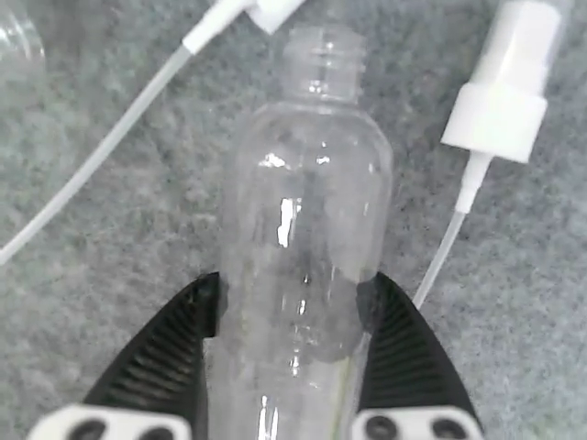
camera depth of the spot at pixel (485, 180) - 11.9 centimetres
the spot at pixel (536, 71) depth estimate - 10.1 centimetres
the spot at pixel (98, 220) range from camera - 11.9 centimetres
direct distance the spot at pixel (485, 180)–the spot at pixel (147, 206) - 9.7 centimetres
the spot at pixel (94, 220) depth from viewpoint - 11.9 centimetres
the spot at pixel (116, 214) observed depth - 11.9 centimetres
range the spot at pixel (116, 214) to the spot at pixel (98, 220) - 0.6 centimetres
